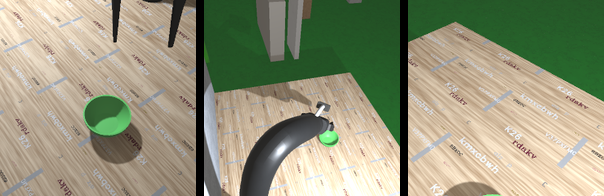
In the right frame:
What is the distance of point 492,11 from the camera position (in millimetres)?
2196

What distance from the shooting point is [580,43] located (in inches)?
76.51

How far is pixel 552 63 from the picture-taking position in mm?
1730

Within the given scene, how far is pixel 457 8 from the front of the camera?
219.2 centimetres

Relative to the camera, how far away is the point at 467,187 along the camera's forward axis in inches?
14.12

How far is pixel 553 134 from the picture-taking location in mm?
452

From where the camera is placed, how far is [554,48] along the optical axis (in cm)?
186.2

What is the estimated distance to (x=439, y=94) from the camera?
489mm
